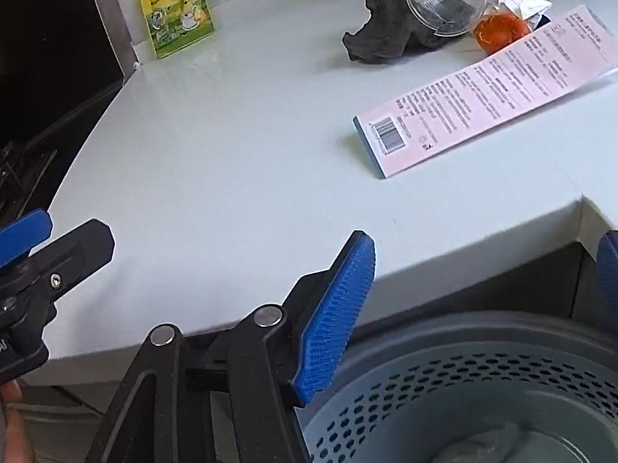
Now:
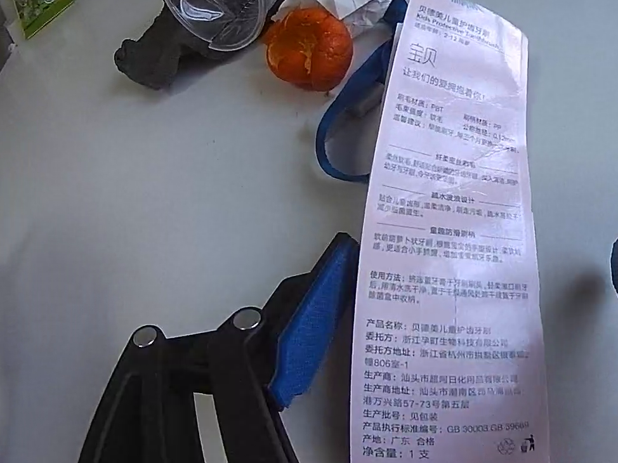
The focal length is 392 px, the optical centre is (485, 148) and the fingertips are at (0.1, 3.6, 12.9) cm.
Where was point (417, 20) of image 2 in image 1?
[568, 23]
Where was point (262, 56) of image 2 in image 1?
[470, 43]
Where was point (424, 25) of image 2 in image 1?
[572, 26]
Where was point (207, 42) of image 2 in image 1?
[434, 30]
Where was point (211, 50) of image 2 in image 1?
[435, 36]
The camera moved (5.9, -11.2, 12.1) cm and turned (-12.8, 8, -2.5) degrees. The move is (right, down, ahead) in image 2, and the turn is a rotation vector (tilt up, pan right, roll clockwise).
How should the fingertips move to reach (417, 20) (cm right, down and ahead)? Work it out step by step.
Same point in image 1: (568, 23)
Lens distortion: too large to triangulate
Estimated depth ≈ 14.5 cm
Right of the camera ≈ -2.7 cm
Down from the camera ≈ -5.0 cm
From the fingertips = (right, down, depth) - fingertips = (-2.7, -5.0, 14.5) - (0.1, 3.6, 12.9) = (-2.8, -8.6, 1.6) cm
Would the fingertips close on that exact spot? no
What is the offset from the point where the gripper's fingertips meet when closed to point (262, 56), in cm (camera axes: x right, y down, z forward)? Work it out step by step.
Same point in image 1: (470, 43)
Lens distortion: too large to triangulate
Estimated depth ≈ 18.3 cm
Right of the camera ≈ -12.1 cm
Down from the camera ≈ -5.0 cm
From the fingertips = (right, down, depth) - fingertips = (-12.1, -5.0, 18.3) - (0.1, 3.6, 12.9) = (-12.2, -8.6, 5.4) cm
Would the fingertips close on that exact spot? no
